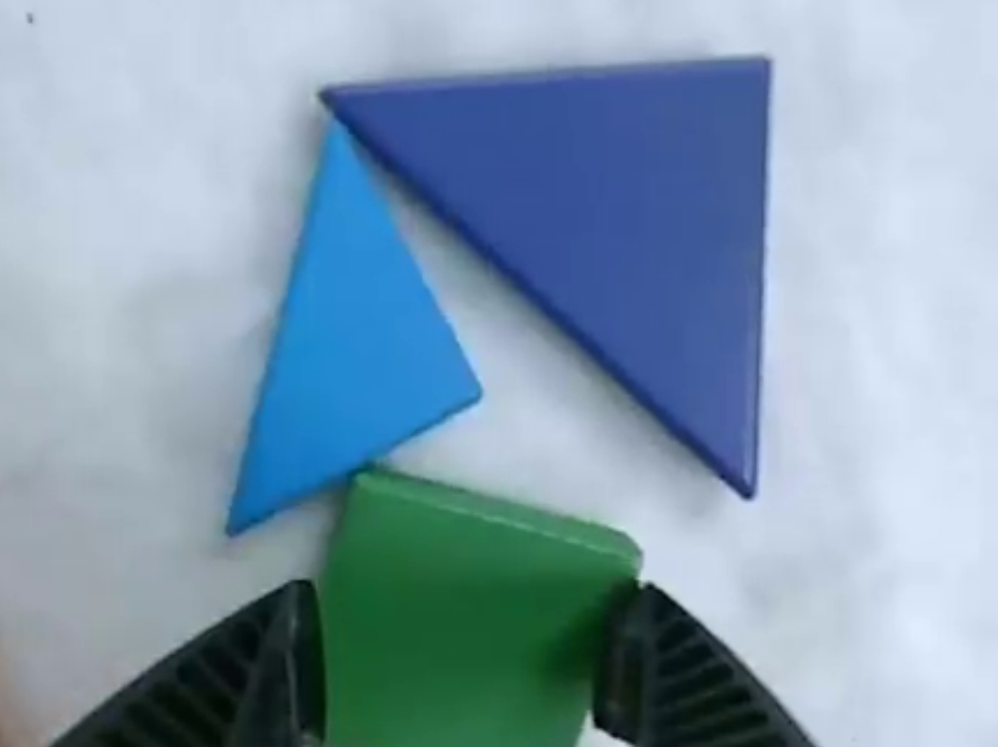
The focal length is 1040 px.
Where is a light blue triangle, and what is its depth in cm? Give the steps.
Position in the image: (351, 344)
Edge pixels: (277, 327), (475, 377)
Size in the image = √((475 - 277)² + (377 - 327)²) = 204 px
True size ≈ 2.3 cm
Depth = focal length × true size / size in the image = 1040 × 2.3 / 204 = 11.7 cm
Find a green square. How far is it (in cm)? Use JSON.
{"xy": [456, 697], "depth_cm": 12.8}
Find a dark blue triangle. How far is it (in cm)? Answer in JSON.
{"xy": [618, 214], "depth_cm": 11.3}
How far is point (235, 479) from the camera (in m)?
0.13
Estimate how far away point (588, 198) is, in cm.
11.3
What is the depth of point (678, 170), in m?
0.11
